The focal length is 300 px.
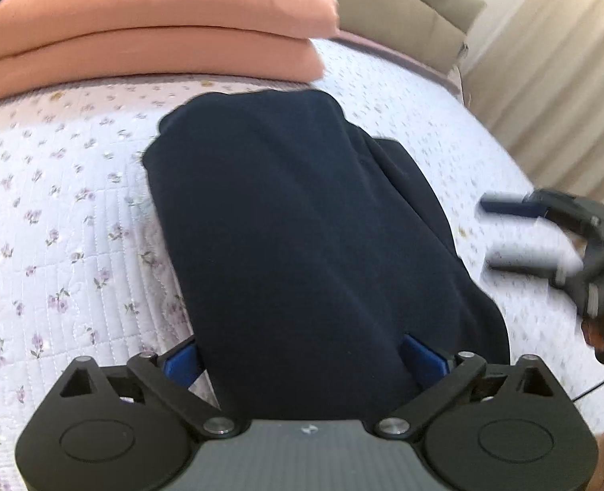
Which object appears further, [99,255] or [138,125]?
[138,125]

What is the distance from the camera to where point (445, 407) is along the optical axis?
60mm

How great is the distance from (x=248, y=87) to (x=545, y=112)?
1798mm

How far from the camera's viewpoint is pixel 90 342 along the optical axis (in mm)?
135

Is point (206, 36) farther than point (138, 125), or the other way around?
point (206, 36)

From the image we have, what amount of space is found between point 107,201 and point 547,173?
1.931m

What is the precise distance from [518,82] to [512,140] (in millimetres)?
408

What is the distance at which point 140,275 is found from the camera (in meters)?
0.173

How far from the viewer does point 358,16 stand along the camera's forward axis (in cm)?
87.8

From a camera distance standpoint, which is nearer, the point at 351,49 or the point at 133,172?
the point at 133,172

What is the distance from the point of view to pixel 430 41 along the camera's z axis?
1093mm

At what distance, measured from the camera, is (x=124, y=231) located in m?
0.185

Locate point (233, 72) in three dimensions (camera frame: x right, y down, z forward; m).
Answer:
(-0.103, -0.258, 0.381)

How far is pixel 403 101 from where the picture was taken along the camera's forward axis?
692 mm

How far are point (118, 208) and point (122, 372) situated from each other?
0.514ft

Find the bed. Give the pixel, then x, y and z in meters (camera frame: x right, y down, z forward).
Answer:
(68, 231), at (-0.168, -0.013, 0.165)

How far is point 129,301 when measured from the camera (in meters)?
0.160

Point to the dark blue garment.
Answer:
(307, 239)

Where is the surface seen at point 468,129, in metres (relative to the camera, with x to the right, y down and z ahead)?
(0.595, -0.431, 0.895)
